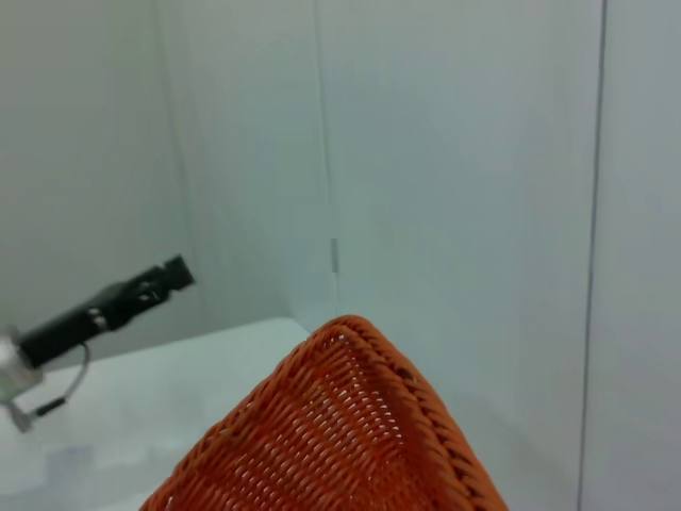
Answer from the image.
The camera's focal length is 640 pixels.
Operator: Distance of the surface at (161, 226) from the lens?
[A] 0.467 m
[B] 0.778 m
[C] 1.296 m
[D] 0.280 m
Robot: [C]
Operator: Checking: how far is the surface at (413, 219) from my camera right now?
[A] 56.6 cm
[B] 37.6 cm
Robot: [A]
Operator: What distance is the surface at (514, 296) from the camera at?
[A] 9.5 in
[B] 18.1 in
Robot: [B]
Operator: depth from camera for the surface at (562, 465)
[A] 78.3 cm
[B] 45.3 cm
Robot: [B]
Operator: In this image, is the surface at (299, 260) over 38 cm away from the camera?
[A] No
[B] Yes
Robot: [B]
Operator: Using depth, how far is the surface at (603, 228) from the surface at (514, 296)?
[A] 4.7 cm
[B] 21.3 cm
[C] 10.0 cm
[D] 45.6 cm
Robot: [C]
